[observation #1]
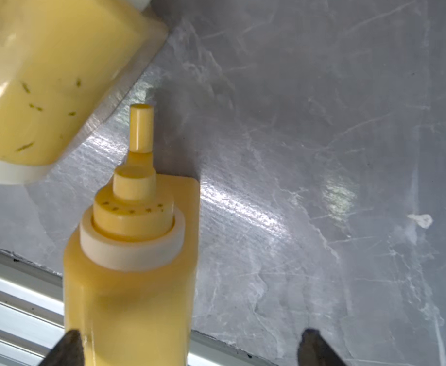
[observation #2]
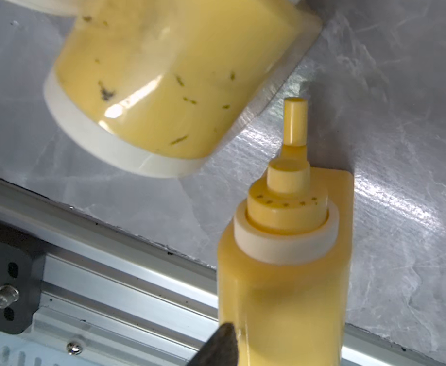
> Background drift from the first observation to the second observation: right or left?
right
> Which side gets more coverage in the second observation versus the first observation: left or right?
left
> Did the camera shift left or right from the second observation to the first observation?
right
